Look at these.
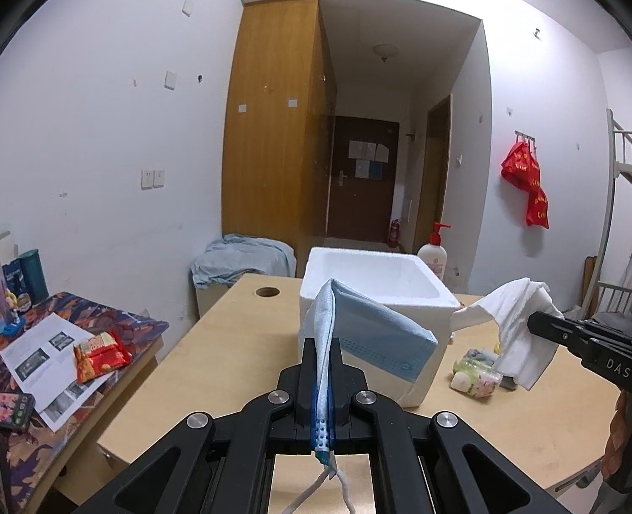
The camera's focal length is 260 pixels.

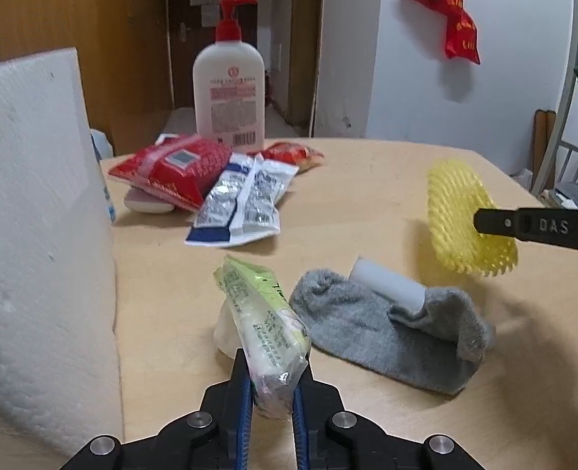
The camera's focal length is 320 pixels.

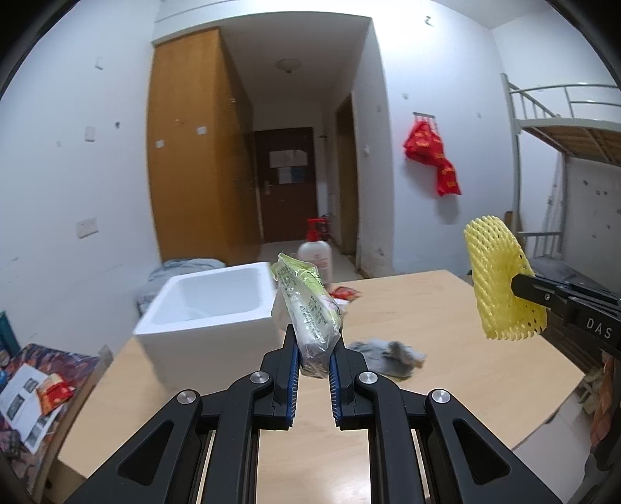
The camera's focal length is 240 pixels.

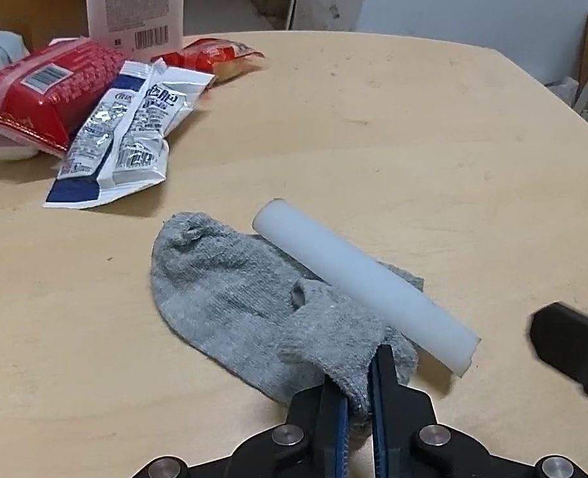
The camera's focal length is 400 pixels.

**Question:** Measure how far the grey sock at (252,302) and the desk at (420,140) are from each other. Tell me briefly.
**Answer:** 17.7 centimeters or so.

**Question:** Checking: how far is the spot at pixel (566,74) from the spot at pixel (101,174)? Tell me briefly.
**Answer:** Looks like 247.4 centimeters.

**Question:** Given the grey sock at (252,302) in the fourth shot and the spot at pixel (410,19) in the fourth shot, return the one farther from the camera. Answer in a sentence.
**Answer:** The more distant is the spot at pixel (410,19) in the fourth shot.

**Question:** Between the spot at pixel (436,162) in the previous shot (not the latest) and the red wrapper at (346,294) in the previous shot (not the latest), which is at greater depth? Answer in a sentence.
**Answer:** My answer is the spot at pixel (436,162) in the previous shot (not the latest).

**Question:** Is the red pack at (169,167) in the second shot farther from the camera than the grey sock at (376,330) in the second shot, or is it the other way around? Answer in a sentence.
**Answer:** It's the red pack.

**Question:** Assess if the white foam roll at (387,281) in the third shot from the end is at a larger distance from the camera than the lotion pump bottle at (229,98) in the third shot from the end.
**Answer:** No.

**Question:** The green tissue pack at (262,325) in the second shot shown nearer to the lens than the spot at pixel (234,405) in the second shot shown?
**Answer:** No.

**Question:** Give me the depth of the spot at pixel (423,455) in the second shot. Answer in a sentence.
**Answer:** Its depth is about 5.9 centimeters.

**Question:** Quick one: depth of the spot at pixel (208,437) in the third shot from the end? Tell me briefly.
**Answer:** Roughly 6.4 centimeters from the viewpoint.

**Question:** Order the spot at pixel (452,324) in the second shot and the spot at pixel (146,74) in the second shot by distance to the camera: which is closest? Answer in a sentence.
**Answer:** Pretty sure it's the spot at pixel (452,324) in the second shot.

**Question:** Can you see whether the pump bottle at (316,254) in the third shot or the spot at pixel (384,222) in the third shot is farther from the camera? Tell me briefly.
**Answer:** the spot at pixel (384,222) in the third shot

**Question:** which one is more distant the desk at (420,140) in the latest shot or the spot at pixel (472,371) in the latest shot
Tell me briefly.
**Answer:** the desk at (420,140) in the latest shot

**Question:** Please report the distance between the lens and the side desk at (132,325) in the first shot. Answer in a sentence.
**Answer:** It's about 42.0 centimeters away.

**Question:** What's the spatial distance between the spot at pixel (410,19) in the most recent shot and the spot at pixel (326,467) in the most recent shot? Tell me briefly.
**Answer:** About 169.1 centimeters, straight-line.

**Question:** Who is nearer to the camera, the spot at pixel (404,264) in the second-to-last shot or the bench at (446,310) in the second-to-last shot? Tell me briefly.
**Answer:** Going with the bench at (446,310) in the second-to-last shot.

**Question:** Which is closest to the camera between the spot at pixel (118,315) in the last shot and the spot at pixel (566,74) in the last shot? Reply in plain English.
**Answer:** The spot at pixel (118,315) in the last shot, I think.

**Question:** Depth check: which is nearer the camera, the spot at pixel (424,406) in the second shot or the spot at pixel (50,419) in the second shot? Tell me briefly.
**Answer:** Closer: the spot at pixel (50,419) in the second shot

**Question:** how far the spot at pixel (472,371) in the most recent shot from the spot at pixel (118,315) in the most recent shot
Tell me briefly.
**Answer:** Just about 14.9 centimeters.

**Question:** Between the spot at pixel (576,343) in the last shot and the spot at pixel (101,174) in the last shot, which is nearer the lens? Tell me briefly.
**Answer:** the spot at pixel (576,343) in the last shot

